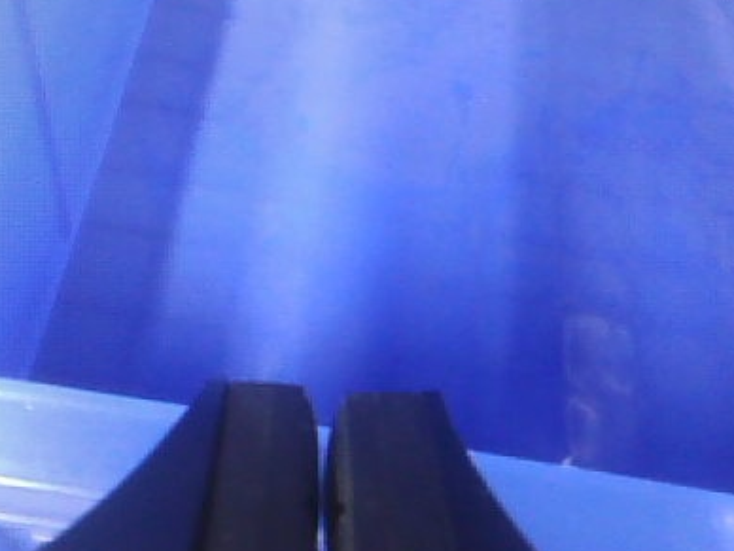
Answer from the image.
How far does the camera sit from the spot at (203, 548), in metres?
About 0.083 metres
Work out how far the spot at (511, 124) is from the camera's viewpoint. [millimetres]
About 421 millimetres
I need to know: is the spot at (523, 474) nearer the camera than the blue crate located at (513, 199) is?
Yes
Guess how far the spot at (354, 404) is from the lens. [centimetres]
About 11.0 centimetres
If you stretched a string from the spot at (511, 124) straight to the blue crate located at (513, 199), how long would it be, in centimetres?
About 4.3 centimetres
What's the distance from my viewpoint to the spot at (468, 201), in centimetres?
About 39.2 centimetres
